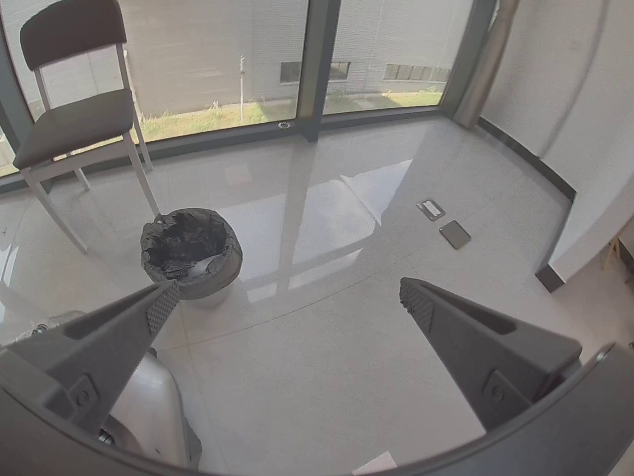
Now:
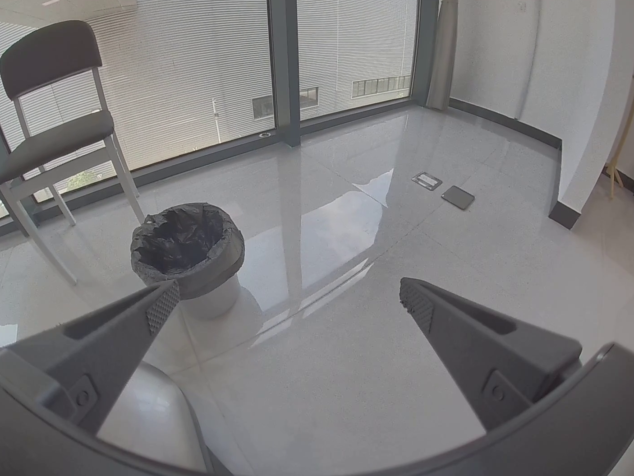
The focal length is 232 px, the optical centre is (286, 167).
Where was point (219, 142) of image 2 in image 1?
[239, 118]
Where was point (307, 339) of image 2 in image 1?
[281, 340]
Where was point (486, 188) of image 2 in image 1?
[485, 230]
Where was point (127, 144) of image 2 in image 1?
[147, 116]
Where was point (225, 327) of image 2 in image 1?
[214, 316]
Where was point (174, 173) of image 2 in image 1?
[189, 150]
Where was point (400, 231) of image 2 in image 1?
[389, 257]
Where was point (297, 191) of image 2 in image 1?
[303, 193]
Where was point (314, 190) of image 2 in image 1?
[320, 196]
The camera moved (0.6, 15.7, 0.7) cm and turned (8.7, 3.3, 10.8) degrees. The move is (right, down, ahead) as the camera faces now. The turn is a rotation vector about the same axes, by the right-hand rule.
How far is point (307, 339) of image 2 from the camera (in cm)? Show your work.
In image 1: (281, 340)
Lens distortion: too large to triangulate
Depth ≈ 48.5 cm
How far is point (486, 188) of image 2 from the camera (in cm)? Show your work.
In image 1: (485, 230)
Lens distortion: too large to triangulate
Depth ≈ 92.2 cm
